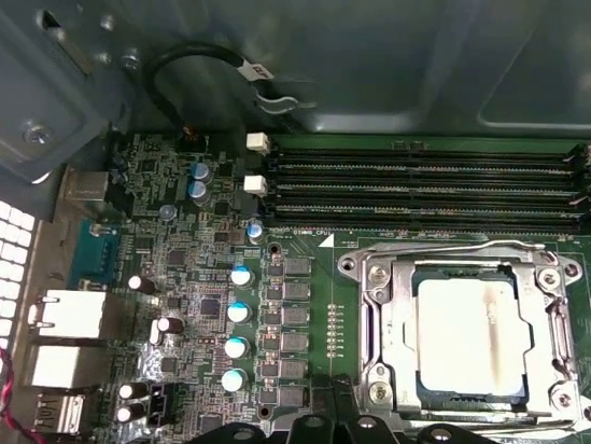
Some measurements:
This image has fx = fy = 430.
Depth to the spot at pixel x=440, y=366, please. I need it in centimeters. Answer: The camera is 16.1 cm from the spot at pixel x=440, y=366.
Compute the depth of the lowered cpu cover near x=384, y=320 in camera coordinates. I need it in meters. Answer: Roughly 0.169 m.
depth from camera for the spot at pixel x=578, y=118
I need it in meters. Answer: Depth: 0.182 m.
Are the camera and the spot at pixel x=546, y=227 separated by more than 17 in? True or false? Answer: False.
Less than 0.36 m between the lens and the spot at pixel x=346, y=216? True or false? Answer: True.
